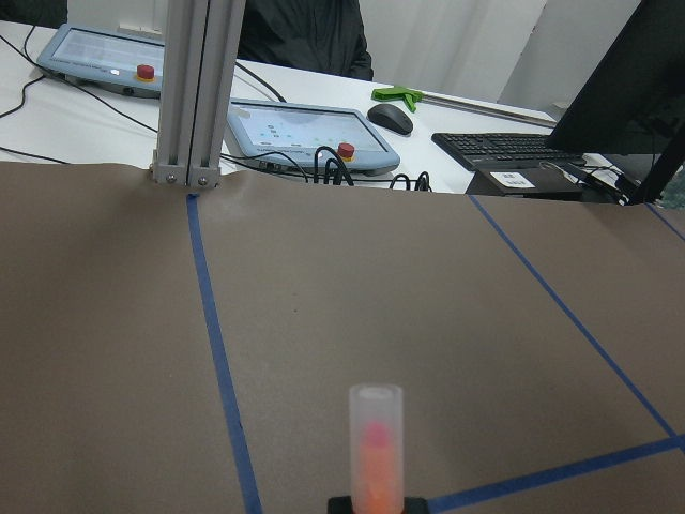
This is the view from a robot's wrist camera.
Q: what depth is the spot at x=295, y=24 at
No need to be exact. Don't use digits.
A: one hundred thirty-eight centimetres
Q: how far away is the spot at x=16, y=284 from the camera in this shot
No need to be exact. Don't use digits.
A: thirty-eight centimetres
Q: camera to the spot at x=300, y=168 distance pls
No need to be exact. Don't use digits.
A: eighty-one centimetres
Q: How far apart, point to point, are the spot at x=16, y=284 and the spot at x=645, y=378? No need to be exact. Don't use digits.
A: fifty-nine centimetres
